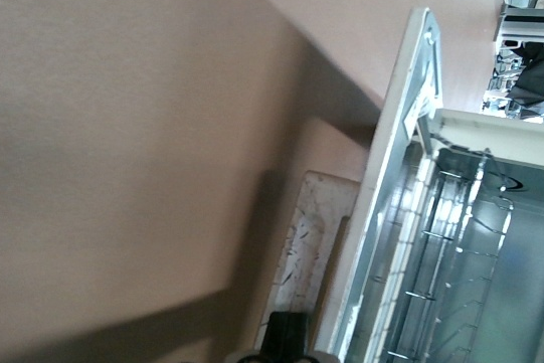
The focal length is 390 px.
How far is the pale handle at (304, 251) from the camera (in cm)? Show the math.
Real span ≈ 2.0 cm
Opposite edges: (283, 246), (329, 259)
Span in the image = √((329 - 283)² + (259 - 246)²) = 48 px
Distance = focal length · real span / span in the image = 390 · 2.0 / 48 = 16.2 cm
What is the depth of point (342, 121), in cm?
24.9
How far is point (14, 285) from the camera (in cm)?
10.5
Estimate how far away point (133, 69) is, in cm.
12.0
